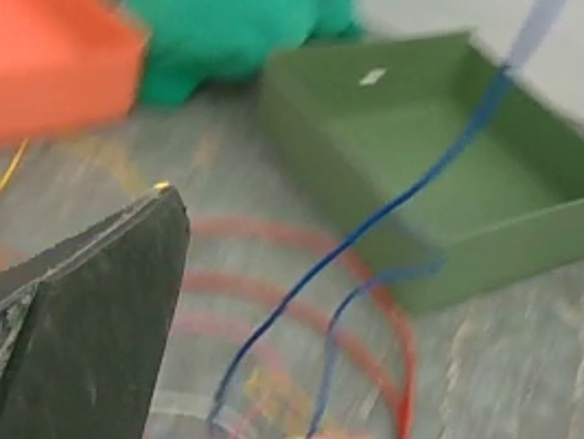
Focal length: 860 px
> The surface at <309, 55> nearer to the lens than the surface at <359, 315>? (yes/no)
no
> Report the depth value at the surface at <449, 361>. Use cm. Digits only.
48.1
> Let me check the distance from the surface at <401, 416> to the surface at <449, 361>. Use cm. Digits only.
5.1
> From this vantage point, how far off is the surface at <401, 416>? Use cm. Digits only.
44.6
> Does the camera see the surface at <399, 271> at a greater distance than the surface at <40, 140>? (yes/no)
no
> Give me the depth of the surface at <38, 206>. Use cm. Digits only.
52.5
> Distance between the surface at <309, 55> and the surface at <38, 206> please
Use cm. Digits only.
19.8
